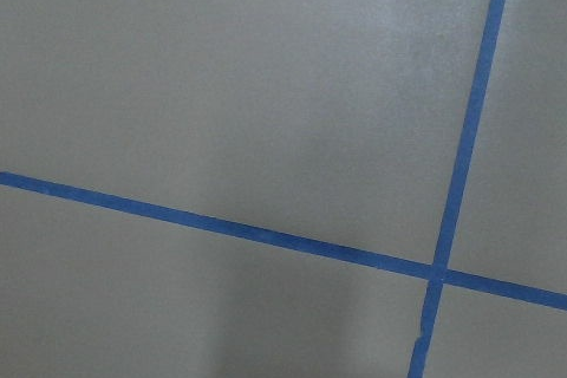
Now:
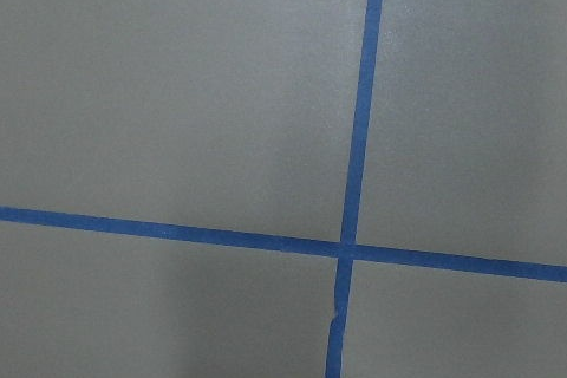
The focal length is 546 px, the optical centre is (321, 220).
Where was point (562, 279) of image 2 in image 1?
out of view
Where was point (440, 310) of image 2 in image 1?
[523, 341]
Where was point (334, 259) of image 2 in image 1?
[425, 281]
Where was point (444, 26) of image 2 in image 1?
[558, 62]
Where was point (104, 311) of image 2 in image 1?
[195, 304]
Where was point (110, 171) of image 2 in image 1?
[212, 170]
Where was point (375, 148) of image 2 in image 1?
[476, 176]
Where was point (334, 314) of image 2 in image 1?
[419, 334]
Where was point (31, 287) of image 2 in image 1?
[126, 274]
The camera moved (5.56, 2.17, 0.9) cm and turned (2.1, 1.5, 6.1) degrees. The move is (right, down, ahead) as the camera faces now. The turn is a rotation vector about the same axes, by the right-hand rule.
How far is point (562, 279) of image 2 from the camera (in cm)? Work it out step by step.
Same point in image 1: out of view, so can't triangulate
Depth by eye ≈ 34.4 cm
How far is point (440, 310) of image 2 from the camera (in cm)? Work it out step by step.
Same point in image 1: (523, 341)
Lens distortion: small
With the camera's turn undone = (523, 341) rotated by (-2.1, -1.5, -6.1) degrees = (521, 339)
Disparity in x = 521 - 440 = 81 px
Pixels from centre = 521 - 321 = 200 px
Depth = (focal length * move right - pixels from centre * move ahead) / disparity = (546 * 5.56 - 200 * 0.9) / 81 = (3035.76 - 180) / 81 = 2855.76 / 81 = 35.3 cm
